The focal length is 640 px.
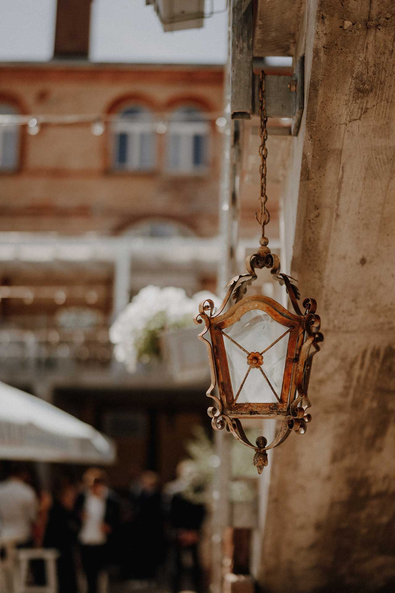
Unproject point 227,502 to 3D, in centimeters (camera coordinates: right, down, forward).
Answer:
(21, 144, 446)

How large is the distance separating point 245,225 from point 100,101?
529cm

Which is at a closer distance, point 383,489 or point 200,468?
point 383,489

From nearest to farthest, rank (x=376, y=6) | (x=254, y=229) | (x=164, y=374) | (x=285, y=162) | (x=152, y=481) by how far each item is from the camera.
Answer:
(x=376, y=6) < (x=285, y=162) < (x=152, y=481) < (x=164, y=374) < (x=254, y=229)

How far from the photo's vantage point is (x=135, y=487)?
38.5 feet

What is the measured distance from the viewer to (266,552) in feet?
13.2

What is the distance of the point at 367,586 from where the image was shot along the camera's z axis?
429 centimetres

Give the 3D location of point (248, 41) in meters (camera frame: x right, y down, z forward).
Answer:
(0.21, -1.07, 2.69)

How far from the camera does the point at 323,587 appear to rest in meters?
4.23

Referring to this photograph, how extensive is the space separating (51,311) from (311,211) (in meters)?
14.7

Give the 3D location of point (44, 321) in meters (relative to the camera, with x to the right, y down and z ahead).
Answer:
(-3.54, 0.57, 14.83)

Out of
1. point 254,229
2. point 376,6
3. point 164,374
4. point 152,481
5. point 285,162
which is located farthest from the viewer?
point 254,229

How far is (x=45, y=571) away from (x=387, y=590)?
456 centimetres

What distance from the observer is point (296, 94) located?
2.61 metres

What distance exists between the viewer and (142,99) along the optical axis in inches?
688

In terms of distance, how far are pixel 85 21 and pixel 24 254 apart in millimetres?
5026

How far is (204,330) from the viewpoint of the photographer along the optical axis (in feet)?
7.41

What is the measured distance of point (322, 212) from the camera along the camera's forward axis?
2.74 m

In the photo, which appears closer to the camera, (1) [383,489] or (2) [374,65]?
(2) [374,65]

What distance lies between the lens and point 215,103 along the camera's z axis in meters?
17.5

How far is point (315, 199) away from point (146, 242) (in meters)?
11.6

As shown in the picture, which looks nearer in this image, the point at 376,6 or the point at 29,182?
the point at 376,6

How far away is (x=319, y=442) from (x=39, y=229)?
14585mm
